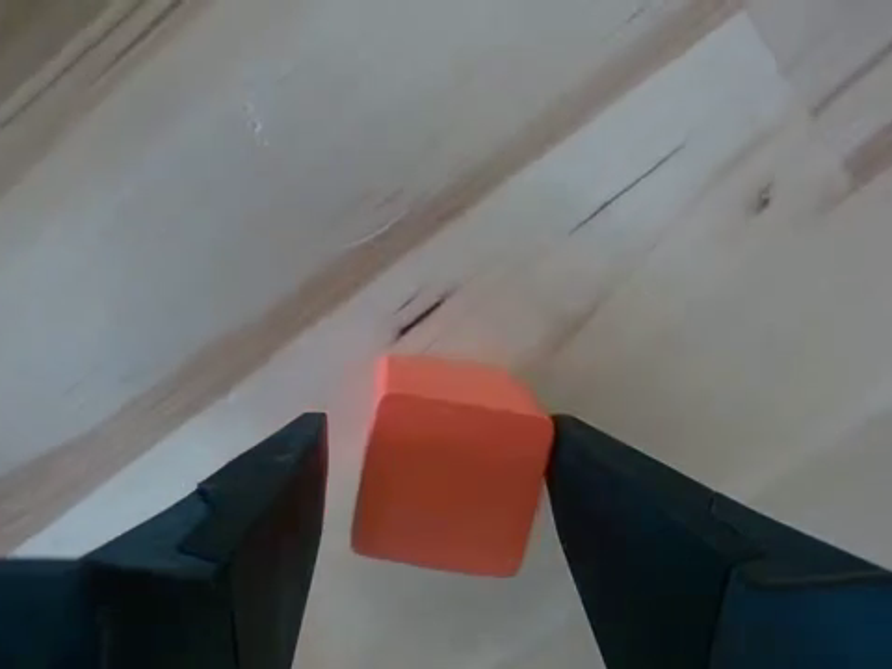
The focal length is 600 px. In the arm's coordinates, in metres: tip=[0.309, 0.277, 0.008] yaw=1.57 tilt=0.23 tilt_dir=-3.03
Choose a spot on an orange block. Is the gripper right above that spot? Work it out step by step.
Orange block: at (459, 439)
Where the gripper would land: (448, 445)
Error right in the picture ≈ 0.001 m
Error up in the picture ≈ 0.004 m
Picture right, in the arm's axes = (cos(yaw), sin(yaw)) = (cos(1.57), sin(1.57)) = (0.001, 1.000)
Picture up, in the arm's axes = (-sin(yaw), cos(yaw)) = (-1.000, 0.001)
Move = error right × picture right + error up × picture up = 0.001 × (0.001, 1.000) + 0.004 × (-1.000, 0.001) = (-0.004, 0.001) m
New position = tip + move = (0.309, 0.277) + (-0.004, 0.001) = (0.305, 0.278) m
Distance to move = √((-0.004)² + 0.001²) = 0.004 m
Lined up (within 0.02 m)? 0.004 < 0.02, so yes
